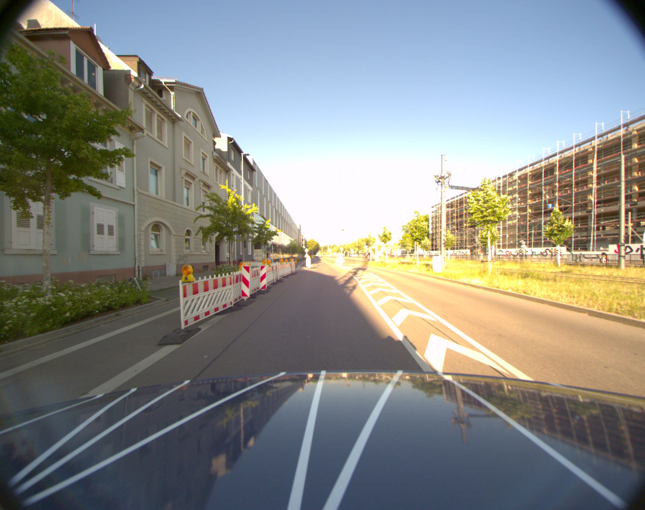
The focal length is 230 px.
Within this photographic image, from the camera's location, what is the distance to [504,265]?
2900cm

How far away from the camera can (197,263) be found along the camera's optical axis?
62.1ft

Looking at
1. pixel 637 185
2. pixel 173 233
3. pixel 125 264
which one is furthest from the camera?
pixel 637 185

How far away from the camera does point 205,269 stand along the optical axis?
20.5 metres

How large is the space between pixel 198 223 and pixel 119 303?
1415 centimetres

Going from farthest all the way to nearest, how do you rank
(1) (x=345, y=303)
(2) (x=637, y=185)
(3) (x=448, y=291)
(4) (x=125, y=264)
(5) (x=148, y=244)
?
(2) (x=637, y=185)
(5) (x=148, y=244)
(4) (x=125, y=264)
(3) (x=448, y=291)
(1) (x=345, y=303)

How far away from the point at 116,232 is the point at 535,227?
66.2 metres

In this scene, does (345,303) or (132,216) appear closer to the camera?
(345,303)

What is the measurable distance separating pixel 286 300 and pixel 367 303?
3.05 m

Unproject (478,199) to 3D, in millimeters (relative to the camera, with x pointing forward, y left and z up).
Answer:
(13655, -9330, 3471)

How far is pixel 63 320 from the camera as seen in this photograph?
4.86m

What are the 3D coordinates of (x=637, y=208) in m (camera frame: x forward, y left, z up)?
(32.04, -44.33, 6.93)

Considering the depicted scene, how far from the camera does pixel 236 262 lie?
2808 centimetres

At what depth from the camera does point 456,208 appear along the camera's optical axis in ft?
247

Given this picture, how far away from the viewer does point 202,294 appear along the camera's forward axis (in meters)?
5.28

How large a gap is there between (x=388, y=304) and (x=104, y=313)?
8.20 meters

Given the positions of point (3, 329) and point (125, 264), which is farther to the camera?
point (125, 264)

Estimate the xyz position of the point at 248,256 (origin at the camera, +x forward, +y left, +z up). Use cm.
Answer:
(3333, 1100, 13)

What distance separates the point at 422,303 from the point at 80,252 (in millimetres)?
13874

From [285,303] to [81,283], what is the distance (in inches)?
359

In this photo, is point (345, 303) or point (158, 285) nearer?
point (345, 303)

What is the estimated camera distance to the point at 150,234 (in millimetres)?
14090

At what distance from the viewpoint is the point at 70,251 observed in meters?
9.24
